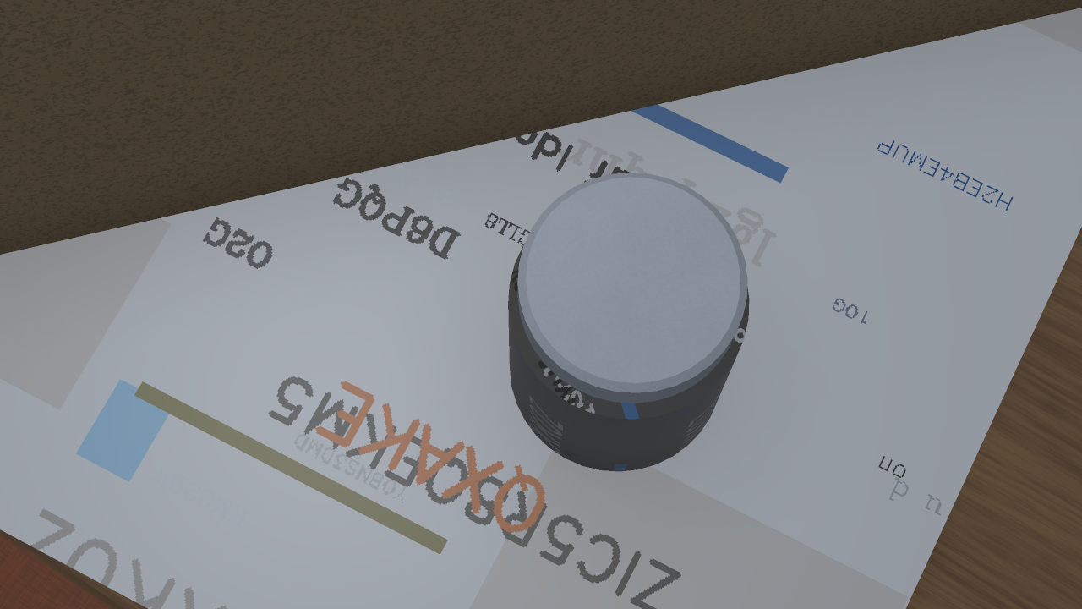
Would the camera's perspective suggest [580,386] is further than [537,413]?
No

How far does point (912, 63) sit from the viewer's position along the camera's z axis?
1.937ft

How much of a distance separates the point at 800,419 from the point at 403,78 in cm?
15.3

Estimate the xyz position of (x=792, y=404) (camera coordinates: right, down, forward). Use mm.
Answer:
(74, 29, 560)

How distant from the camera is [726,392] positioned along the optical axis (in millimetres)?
561

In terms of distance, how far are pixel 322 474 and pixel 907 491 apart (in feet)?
0.56

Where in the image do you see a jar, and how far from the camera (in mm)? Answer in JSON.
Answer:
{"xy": [625, 320], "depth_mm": 468}

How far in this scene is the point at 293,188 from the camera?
22.72 inches

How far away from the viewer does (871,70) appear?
0.59m

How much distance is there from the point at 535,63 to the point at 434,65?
0.104 feet

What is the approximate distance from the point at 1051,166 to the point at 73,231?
0.969 ft

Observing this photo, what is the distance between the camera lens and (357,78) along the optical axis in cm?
51.2

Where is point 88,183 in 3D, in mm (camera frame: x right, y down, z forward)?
(-127, -34, 535)

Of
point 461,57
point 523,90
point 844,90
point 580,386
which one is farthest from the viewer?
point 844,90

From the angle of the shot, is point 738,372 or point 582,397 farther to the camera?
point 738,372

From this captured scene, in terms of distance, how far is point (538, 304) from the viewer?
18.48 inches

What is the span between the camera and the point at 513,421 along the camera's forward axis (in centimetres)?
55.8

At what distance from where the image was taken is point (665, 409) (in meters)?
0.48
